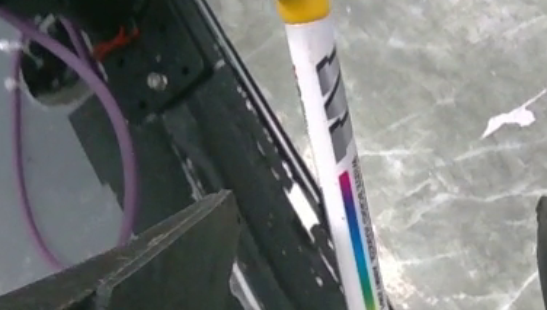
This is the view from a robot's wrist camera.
Query: Pixel 98,6 is how far from the camera (millimetres)?
Result: 452 millimetres
Query: Which is the far one, pixel 138,290 or pixel 307,69?
Result: Pixel 307,69
Query: Estimate the distance between the camera and pixel 0,261. (in millimetres)
Result: 517 millimetres
Query: What is the distance between the camera and pixel 184,44 (millimetres)?
Result: 462 millimetres
